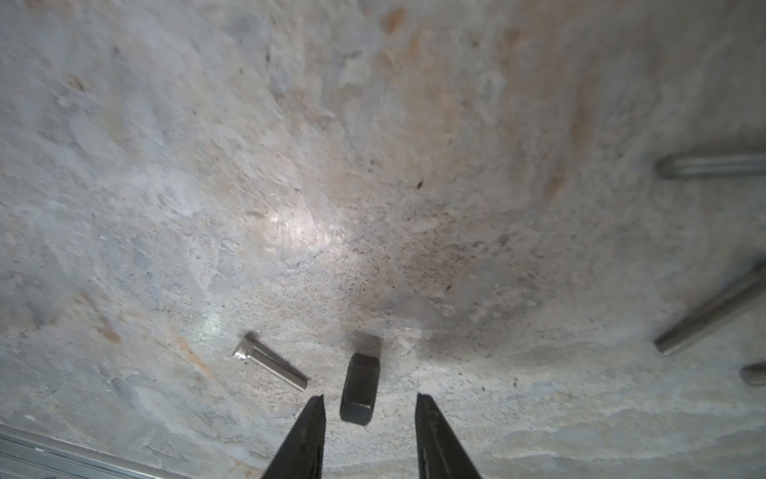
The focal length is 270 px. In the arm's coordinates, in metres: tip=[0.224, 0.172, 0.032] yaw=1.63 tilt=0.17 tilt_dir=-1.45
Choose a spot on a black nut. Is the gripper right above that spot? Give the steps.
Black nut: at (360, 388)
Spot straight below the gripper: (367, 406)
Offset right in the picture ≈ -0.004 m
Offset up in the picture ≈ 0.003 m
Picture right, in the arm's axes = (cos(yaw), sin(yaw)) = (cos(1.63), sin(1.63)) = (-0.059, 0.998)
Picture up, in the arm's axes = (-sin(yaw), cos(yaw)) = (-0.998, -0.059)
Move = offset right × picture right + offset up × picture up = -0.004 × (-0.059, 0.998) + 0.003 × (-0.998, -0.059) = (-0.003, -0.004) m
Goal = tip + move = (0.224, 0.172) + (-0.003, -0.004) = (0.221, 0.168) m
Length of the move = √((-0.003)² + (-0.004)²) = 0.005 m
Lined up (within 0.02 m)? 0.005 < 0.02, so yes
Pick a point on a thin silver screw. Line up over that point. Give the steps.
Thin silver screw: at (272, 368)
Spot straight below the gripper: (367, 406)
Offset right in the picture ≈ -0.044 m
Offset up in the picture ≈ -0.004 m
Picture right, in the arm's axes = (cos(yaw), sin(yaw)) = (cos(1.63), sin(1.63)) = (-0.059, 0.998)
Picture up, in the arm's axes = (-sin(yaw), cos(yaw)) = (-0.998, -0.059)
Move = offset right × picture right + offset up × picture up = -0.044 × (-0.059, 0.998) + (-0.004) × (-0.998, -0.059) = (0.007, -0.044) m
Goal = tip + move = (0.224, 0.172) + (0.007, -0.044) = (0.231, 0.128) m
Length of the move = √(0.007² + (-0.044)²) = 0.045 m
Lined up to begin with (within 0.02 m)? 0.045 ≥ 0.02, so no
